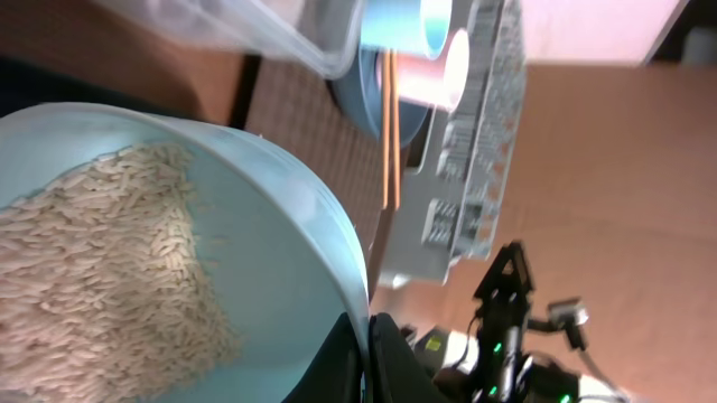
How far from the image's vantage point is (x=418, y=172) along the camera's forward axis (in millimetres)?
514

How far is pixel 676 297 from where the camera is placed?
89.7 cm

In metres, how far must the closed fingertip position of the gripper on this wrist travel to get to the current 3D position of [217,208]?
0.07

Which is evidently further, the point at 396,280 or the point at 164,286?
the point at 396,280

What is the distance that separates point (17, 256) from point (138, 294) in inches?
1.51

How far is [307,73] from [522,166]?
92.5 centimetres

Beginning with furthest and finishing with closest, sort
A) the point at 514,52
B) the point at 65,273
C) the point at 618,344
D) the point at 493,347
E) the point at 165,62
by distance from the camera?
1. the point at 618,344
2. the point at 514,52
3. the point at 493,347
4. the point at 165,62
5. the point at 65,273

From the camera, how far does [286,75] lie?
27.9 centimetres

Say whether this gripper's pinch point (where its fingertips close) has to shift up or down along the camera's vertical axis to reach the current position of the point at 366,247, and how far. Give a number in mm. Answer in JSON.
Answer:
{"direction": "down", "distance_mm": 27}

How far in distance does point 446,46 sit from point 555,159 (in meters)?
0.83

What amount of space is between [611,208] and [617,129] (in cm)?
21.8

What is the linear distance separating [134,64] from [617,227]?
3.677 ft

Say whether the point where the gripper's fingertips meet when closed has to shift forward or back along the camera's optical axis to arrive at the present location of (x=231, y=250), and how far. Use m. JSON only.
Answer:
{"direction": "forward", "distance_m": 0.048}

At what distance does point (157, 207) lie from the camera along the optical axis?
135 mm

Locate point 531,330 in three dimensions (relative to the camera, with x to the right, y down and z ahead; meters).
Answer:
(0.225, 0.170, 0.479)

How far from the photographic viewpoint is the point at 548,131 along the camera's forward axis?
3.441ft

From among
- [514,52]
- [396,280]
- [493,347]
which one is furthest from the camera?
[514,52]

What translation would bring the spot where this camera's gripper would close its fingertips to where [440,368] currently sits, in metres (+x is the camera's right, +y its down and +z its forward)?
(0.122, 0.220, 0.457)

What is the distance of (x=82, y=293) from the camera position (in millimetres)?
127

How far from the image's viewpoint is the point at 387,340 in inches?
2.92

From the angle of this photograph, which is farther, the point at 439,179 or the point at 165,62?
the point at 439,179

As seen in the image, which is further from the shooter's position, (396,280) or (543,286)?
(543,286)

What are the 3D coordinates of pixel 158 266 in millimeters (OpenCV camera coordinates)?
(-79, 25, 141)

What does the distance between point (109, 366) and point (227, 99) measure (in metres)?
0.17

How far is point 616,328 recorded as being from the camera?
0.94 m

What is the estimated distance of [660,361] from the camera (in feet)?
2.96

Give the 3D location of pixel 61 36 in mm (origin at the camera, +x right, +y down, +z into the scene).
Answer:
(-128, -71, 153)
